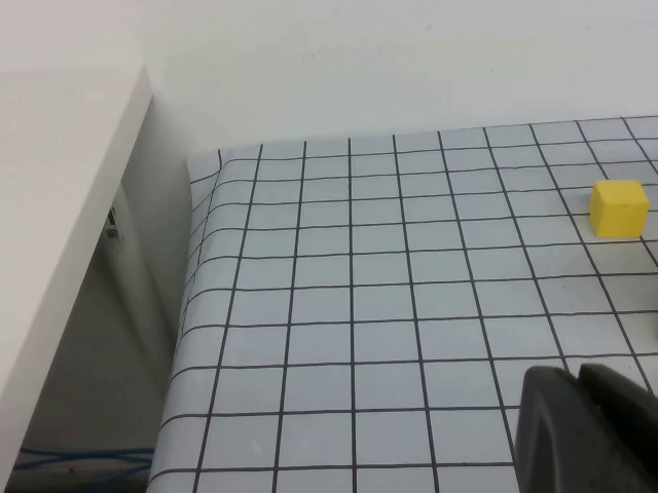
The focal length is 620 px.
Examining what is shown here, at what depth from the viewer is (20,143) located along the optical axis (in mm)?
553

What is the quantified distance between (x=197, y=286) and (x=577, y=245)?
0.33 meters

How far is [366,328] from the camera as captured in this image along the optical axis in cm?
49.1

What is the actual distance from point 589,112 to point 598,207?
207mm

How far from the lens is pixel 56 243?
435mm

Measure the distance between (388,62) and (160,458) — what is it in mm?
457

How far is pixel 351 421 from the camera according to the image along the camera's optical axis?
427mm

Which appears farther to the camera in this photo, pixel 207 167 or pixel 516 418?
pixel 207 167

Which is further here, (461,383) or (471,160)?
(471,160)

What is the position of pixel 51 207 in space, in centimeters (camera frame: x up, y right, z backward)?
(3.4, -20.8, -47.0)

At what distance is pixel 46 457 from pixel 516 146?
1000 millimetres

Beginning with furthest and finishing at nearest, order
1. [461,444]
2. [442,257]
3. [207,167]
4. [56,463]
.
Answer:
[56,463]
[207,167]
[442,257]
[461,444]

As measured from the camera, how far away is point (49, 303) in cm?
40.4

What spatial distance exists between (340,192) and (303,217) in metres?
0.05

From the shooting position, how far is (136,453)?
116.3 cm

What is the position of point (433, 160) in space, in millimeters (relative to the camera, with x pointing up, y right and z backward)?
(100, 110, -673)

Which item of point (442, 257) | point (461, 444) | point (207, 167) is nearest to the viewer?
point (461, 444)

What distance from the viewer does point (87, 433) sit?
111.3 centimetres

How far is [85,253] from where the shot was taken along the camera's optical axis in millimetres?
464

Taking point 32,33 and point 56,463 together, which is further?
point 56,463

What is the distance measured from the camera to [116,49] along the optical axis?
2.162 feet

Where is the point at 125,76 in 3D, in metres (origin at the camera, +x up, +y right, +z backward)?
(0.182, -0.211, -0.648)

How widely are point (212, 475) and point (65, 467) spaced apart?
928 mm
